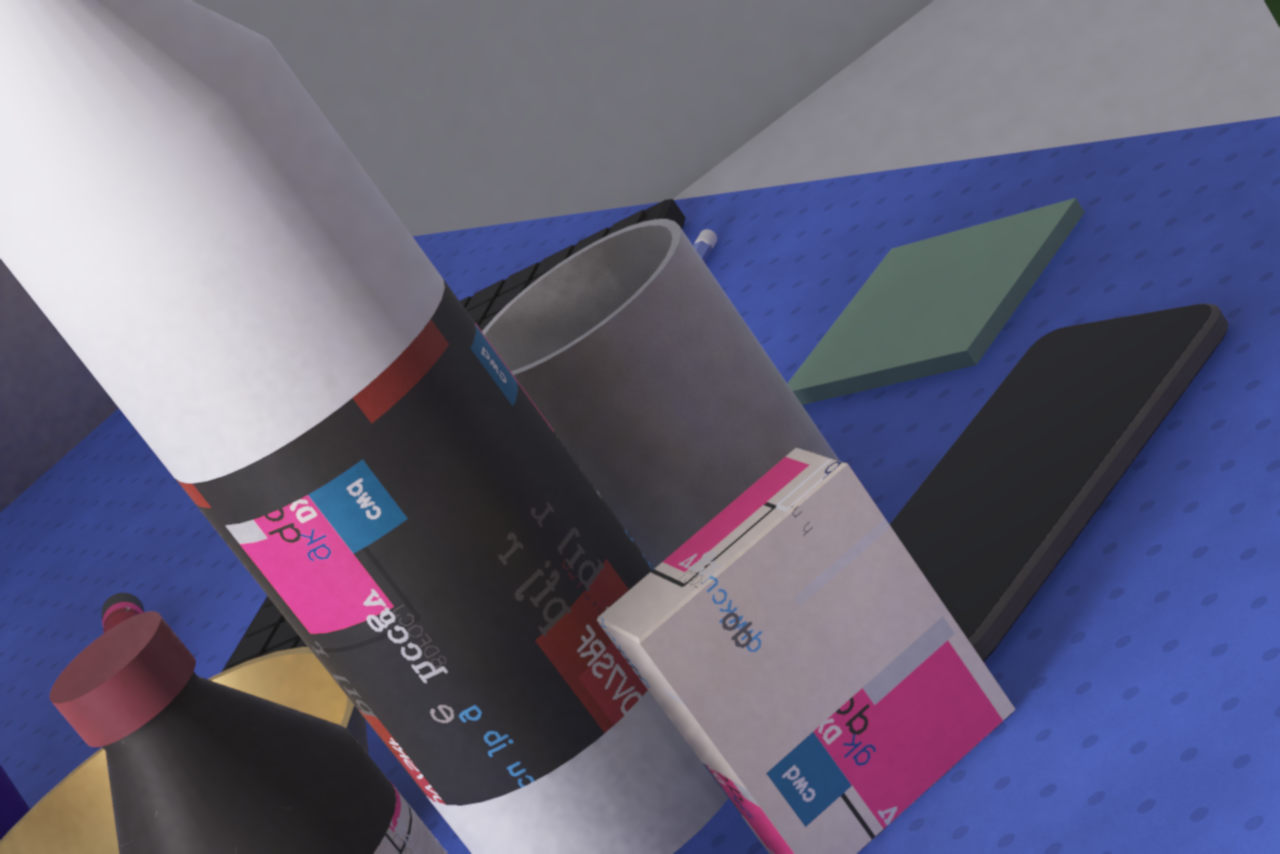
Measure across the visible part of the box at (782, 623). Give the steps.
Real size ~ 8.7 cm
Edges: (708, 523), (914, 801)
Size in pixels = sqrt((914 - 708)**2 + (801 - 523)**2) = 346 px
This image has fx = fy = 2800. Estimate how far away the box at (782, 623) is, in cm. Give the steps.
Depth = focal length * real size / size in pixels = 2800 * 8.7 / 346 = 70.4 cm
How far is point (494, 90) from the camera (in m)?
3.540
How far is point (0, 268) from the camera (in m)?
1.468
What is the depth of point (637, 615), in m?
0.677
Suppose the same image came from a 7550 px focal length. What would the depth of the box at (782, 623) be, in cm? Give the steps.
Depth = focal length * real size / size in pixels = 7550 * 8.7 / 346 = 189.8 cm
